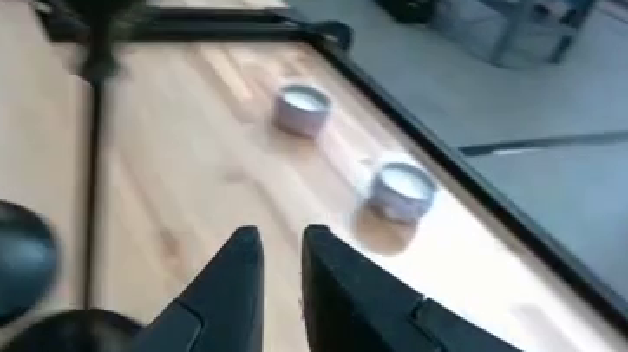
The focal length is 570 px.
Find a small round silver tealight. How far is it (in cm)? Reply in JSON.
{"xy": [302, 106], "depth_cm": 63.0}
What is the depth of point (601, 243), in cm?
211.7
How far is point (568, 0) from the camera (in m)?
3.656
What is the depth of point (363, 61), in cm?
297.1
